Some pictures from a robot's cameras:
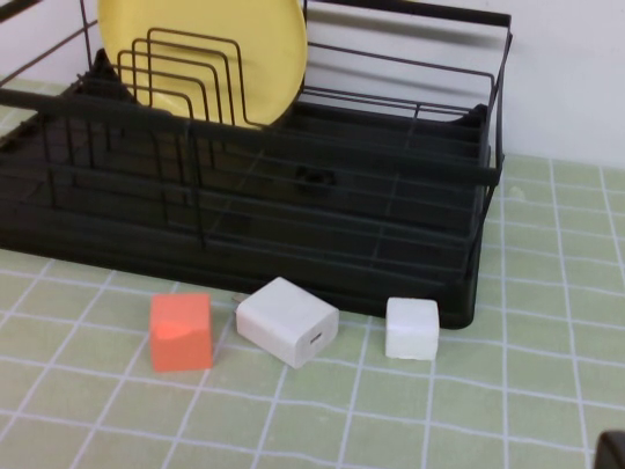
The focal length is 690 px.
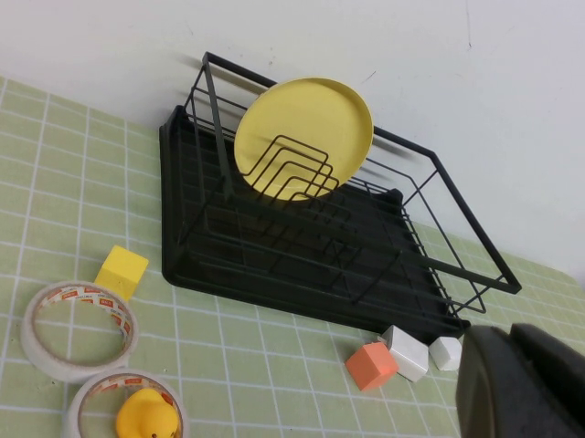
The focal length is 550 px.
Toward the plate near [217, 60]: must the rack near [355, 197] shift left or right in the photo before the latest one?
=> left
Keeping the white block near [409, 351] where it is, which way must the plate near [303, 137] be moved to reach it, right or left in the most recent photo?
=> right
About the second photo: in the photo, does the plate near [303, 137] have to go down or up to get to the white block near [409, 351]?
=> down
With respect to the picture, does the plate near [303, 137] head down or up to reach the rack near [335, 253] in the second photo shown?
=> down
